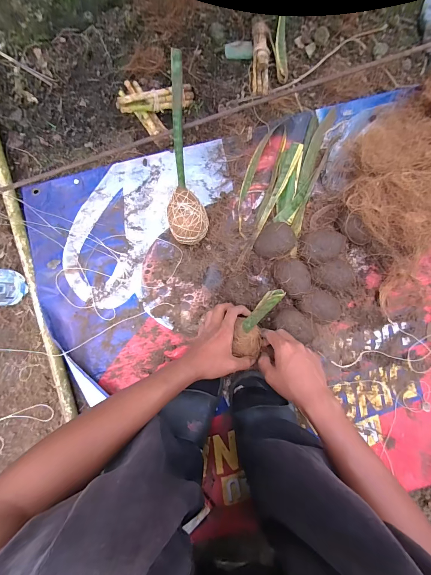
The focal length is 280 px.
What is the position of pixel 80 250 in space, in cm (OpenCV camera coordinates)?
(-26.4, -7.3, 55.3)

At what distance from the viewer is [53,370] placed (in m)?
0.509

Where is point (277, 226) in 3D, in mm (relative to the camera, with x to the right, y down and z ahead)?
(105, -103, 478)

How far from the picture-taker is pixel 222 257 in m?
0.545

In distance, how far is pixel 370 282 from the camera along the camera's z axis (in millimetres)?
552

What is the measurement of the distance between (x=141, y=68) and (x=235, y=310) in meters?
0.526

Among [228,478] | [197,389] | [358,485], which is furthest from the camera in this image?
[228,478]

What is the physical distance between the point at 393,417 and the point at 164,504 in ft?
1.652

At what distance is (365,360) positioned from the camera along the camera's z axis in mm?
542

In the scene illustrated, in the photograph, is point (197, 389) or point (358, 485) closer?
point (358, 485)

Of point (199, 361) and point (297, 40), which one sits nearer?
point (199, 361)

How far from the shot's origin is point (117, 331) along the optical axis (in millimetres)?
537

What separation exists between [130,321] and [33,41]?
2.008ft

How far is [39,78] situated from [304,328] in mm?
727

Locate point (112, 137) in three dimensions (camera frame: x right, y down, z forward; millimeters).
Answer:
(-209, -304, 574)

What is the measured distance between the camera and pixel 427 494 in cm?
52.0

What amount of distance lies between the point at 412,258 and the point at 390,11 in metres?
0.536

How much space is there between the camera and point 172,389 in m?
0.370

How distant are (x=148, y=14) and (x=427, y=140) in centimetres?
59.2

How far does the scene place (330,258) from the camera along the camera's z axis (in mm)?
512

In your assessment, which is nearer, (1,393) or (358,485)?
(358,485)

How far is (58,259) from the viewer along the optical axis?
21.14 inches

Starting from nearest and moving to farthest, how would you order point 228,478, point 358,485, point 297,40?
point 358,485 < point 228,478 < point 297,40
